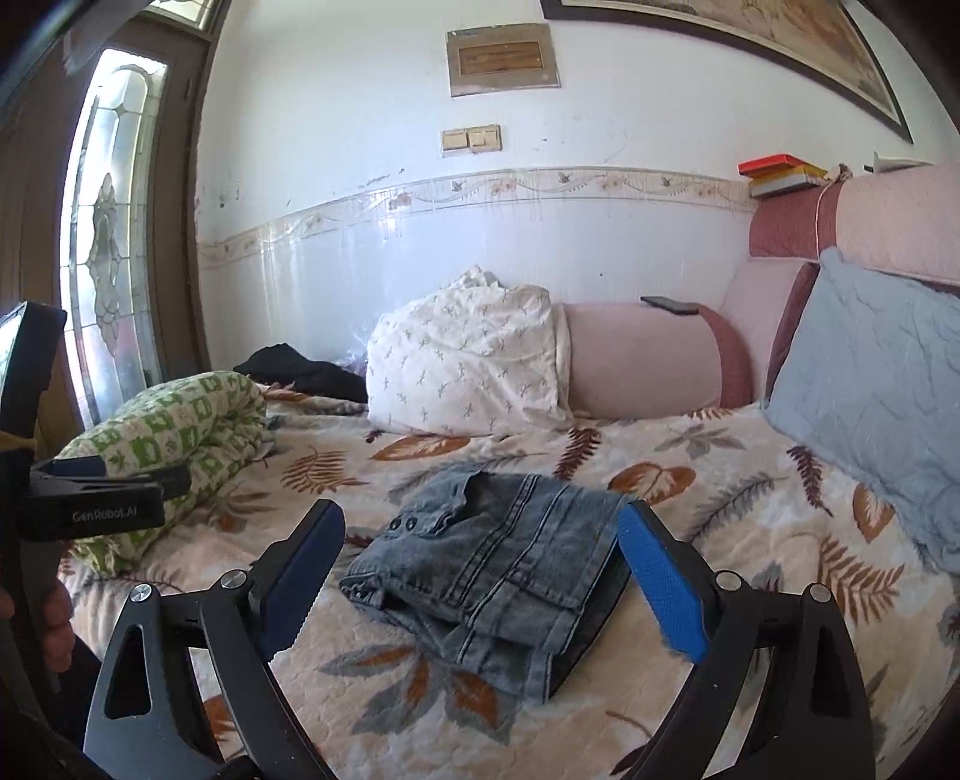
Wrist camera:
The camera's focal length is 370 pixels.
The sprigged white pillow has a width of 41.0 centimetres.
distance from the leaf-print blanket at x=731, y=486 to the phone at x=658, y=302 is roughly 57.4 centimetres
